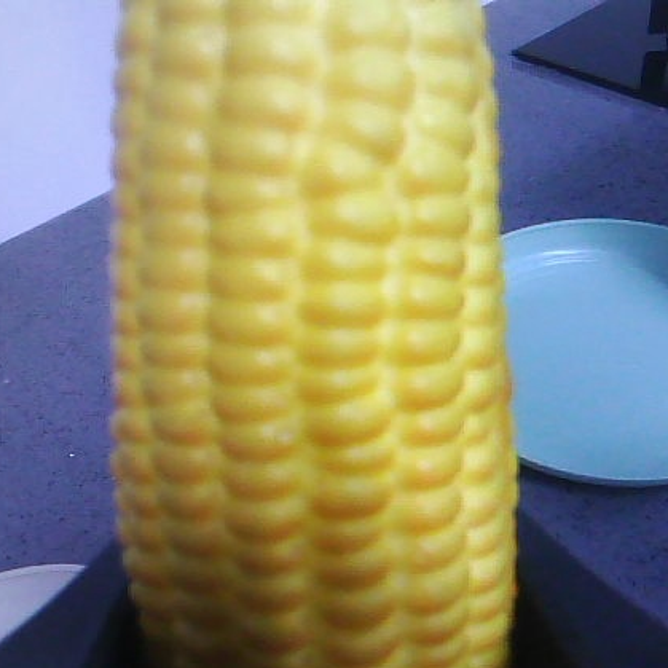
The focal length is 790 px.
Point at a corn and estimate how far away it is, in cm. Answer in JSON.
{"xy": [316, 461], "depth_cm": 7.6}
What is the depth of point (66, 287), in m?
0.568
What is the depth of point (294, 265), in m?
0.074
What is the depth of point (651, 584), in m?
0.347
